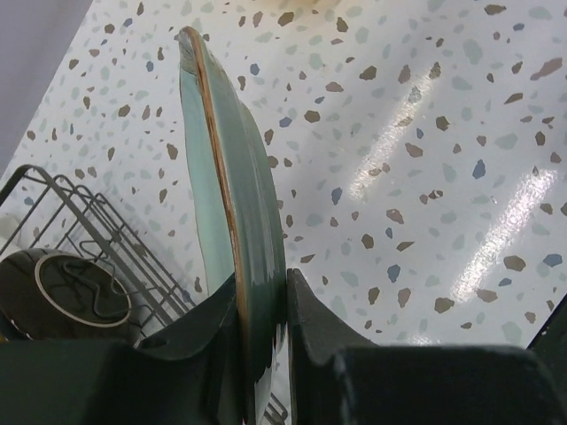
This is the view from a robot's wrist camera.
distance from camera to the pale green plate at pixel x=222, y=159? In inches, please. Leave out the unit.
4
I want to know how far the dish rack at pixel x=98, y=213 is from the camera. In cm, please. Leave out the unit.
48
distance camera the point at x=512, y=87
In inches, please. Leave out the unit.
13
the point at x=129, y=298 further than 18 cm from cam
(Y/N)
Y
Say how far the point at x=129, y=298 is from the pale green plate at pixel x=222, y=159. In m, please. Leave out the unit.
0.38
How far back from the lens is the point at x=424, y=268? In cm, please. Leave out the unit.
35
